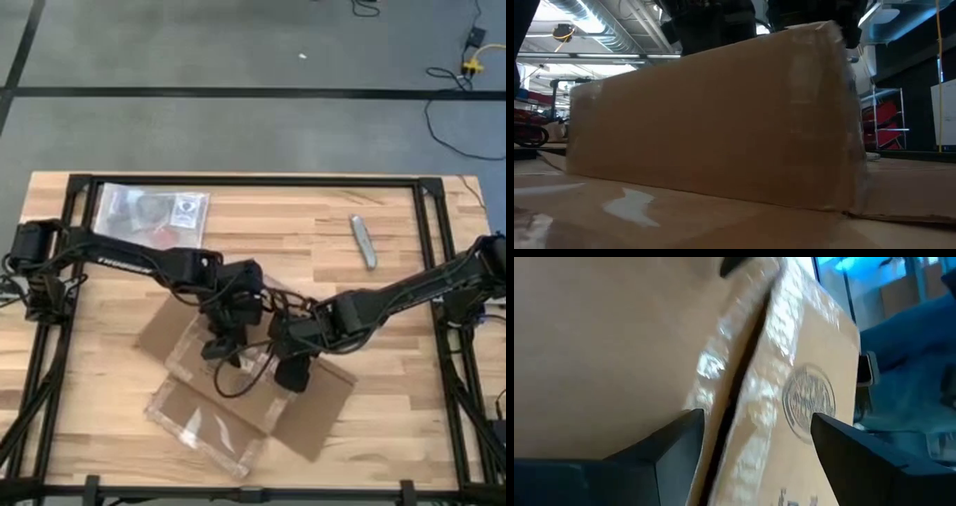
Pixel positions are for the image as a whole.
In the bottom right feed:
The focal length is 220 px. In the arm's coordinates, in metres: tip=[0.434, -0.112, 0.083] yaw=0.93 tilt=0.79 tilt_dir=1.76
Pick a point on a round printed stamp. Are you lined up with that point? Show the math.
Round printed stamp: at (809, 401)
Where the gripper would land, going straight down: (738, 423)
Gap right in the image ≈ 0.070 m
Gap up in the image ≈ 0.018 m
Image right, in the arm's axes = (cos(yaw), sin(yaw)) = (cos(0.93), sin(0.93)) = (0.598, 0.802)
Image up, in the arm's axes = (-sin(yaw), cos(yaw)) = (-0.802, 0.598)
Move = gap right × image right + gap up × image up = 0.070 × (0.598, 0.802) + 0.018 × (-0.802, 0.598) = (0.027, 0.067) m
Goal = tip + move = (0.434, -0.112) + (0.027, 0.067) = (0.461, -0.045) m
Distance to move = √(0.027² + 0.067²) = 0.072 m
Lined up (within 0.02 m)? 0.072 ≥ 0.02, so no
